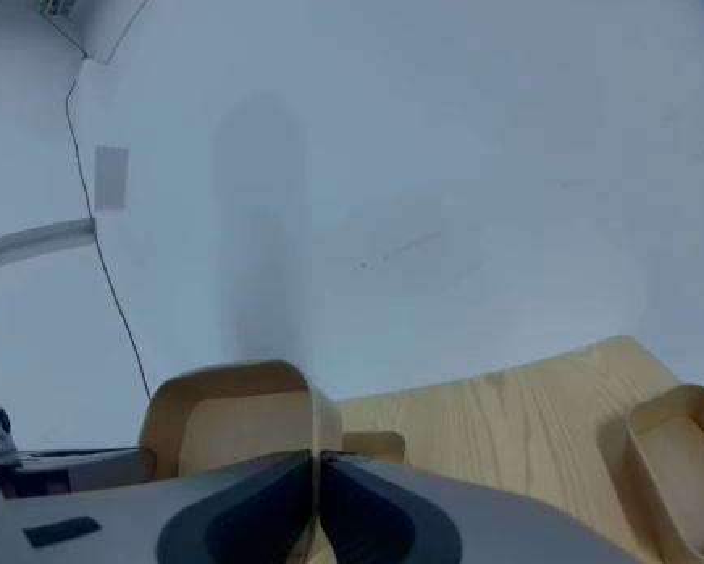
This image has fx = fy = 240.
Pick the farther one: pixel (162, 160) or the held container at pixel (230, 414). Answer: pixel (162, 160)
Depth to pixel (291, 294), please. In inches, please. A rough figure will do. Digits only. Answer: 18
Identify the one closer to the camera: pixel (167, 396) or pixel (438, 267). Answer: pixel (167, 396)
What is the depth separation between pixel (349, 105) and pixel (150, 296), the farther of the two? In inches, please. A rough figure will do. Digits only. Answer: 10
